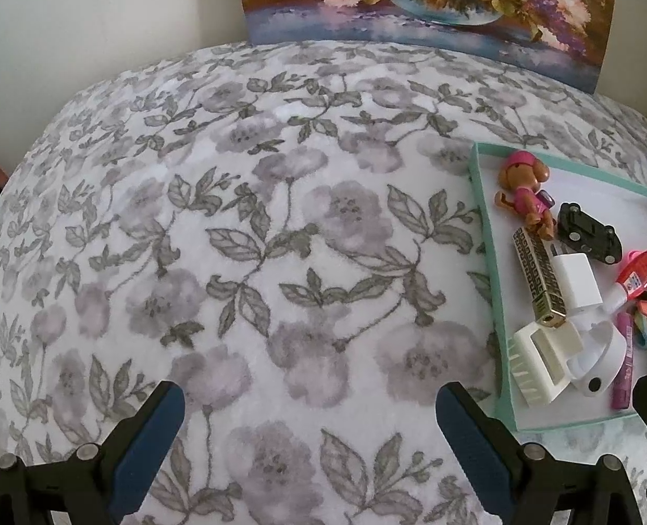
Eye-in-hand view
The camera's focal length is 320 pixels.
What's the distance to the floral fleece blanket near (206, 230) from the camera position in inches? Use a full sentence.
Measured from the camera, the floral fleece blanket near (206, 230) is 10 inches away.
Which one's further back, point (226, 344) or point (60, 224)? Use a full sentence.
As for point (226, 344) and point (60, 224), the farther away is point (60, 224).
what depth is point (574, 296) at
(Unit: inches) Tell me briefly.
The depth of point (574, 296) is 7 inches.
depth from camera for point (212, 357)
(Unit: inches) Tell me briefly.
The camera's distance to point (212, 357) comes out to 8 inches.
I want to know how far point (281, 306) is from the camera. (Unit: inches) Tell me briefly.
Point (281, 306) is at a depth of 9 inches.
